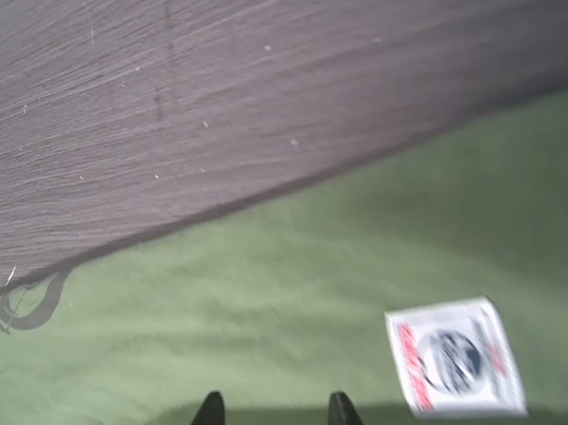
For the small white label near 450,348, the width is 45 mm.
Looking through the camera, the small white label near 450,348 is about 142 mm away.
